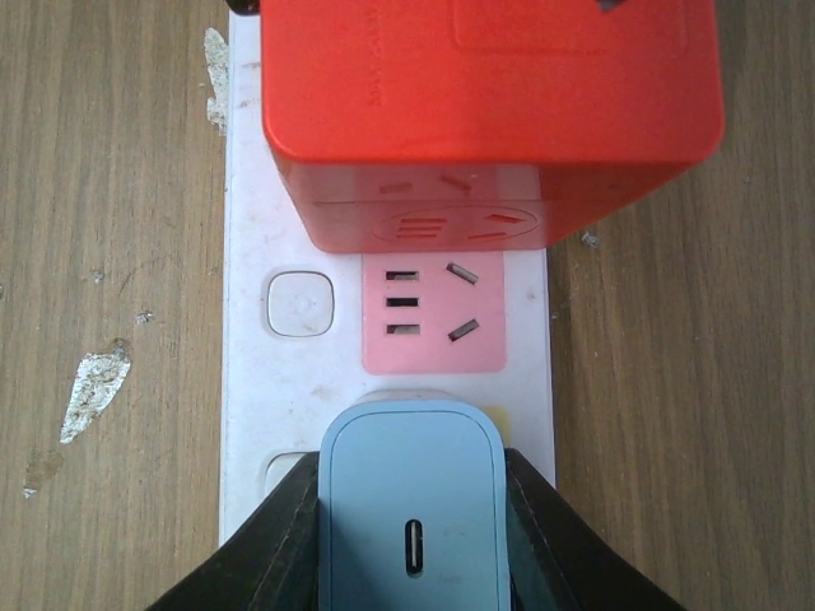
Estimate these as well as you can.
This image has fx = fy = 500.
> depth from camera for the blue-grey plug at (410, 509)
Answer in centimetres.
7.2 cm
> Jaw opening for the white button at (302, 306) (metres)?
0.016 m
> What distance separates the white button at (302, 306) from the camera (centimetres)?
11.5 cm
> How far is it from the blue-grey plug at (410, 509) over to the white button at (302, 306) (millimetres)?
58 mm
